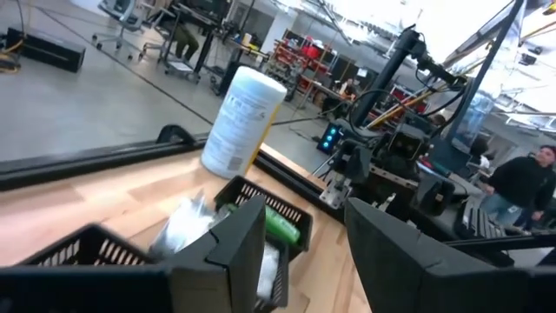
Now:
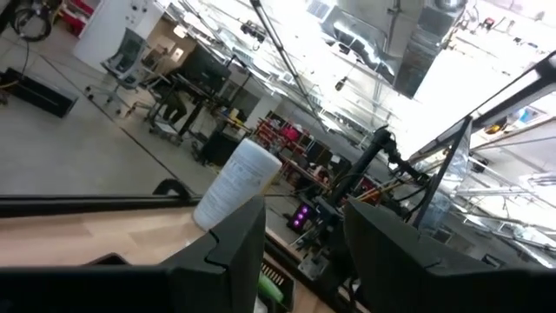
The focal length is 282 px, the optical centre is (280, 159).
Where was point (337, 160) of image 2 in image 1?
[364, 73]
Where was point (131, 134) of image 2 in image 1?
[147, 78]
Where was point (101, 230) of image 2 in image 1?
[96, 193]
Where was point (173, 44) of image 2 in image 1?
out of view
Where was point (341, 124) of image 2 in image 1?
[366, 32]
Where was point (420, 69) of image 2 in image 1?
out of view
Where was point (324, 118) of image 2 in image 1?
[346, 28]
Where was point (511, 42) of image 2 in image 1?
out of view
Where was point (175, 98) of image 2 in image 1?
[183, 32]
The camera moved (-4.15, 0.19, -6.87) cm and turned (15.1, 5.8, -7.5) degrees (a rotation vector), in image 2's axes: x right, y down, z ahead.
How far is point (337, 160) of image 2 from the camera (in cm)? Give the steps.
Same point in image 1: (364, 73)
Lens distortion: small
With the camera's turn undone = (364, 73) rotated by (-15.1, -5.8, 7.5) degrees = (336, 160)
Shift in x = 336 - 337 = -1 px, too small to triangulate
Estimated depth ≈ 520.7 cm
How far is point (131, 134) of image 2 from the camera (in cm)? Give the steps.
Same point in image 1: (147, 78)
Lens distortion: small
With the camera's turn undone = (147, 78) rotated by (-15.1, -5.8, 7.5) degrees = (125, 134)
Shift in x = 125 - 131 = -6 px, too small to triangulate
Estimated depth ≈ 386.2 cm
